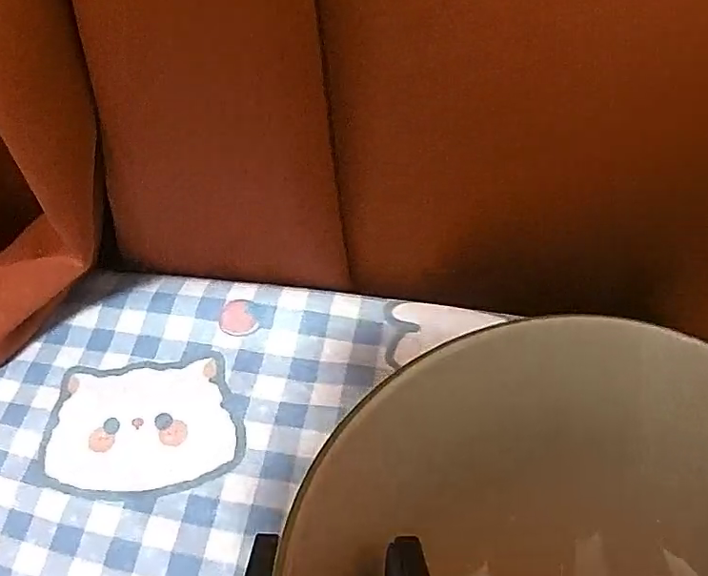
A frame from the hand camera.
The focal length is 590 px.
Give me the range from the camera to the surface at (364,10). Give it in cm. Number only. 20.7
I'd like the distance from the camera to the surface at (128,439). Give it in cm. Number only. 25.9
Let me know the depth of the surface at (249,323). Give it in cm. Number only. 31.1
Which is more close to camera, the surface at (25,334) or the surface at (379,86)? surface at (379,86)
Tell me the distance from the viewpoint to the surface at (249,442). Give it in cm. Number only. 26.2
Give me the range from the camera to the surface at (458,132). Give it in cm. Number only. 24.5
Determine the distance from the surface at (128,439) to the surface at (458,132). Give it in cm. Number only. 20.6
